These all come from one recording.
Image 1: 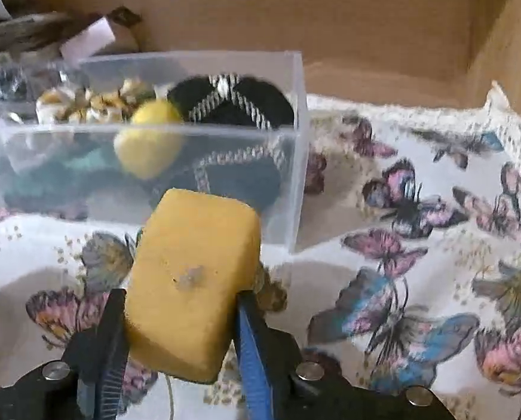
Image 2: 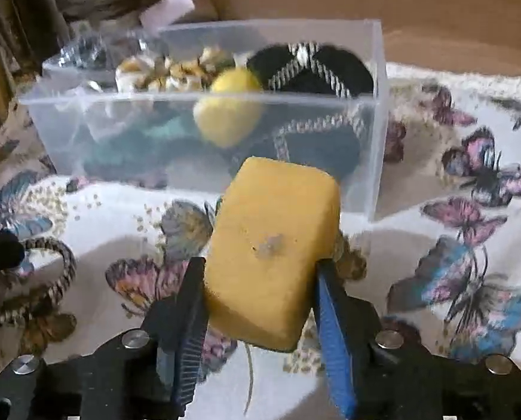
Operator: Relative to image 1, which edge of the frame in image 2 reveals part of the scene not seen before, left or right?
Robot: left
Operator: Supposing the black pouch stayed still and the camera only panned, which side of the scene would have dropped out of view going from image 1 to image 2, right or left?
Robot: right
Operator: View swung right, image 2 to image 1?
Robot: yes
